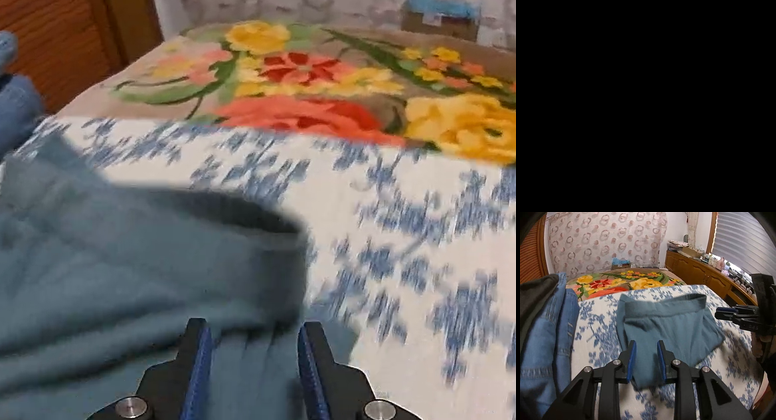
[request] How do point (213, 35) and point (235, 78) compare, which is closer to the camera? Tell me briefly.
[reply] Point (235, 78), it seems.
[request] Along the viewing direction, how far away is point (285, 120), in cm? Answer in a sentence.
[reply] Its depth is about 82.5 cm.
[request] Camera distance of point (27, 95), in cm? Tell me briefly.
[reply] 33.9 cm or so.
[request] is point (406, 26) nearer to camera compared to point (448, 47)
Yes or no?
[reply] no
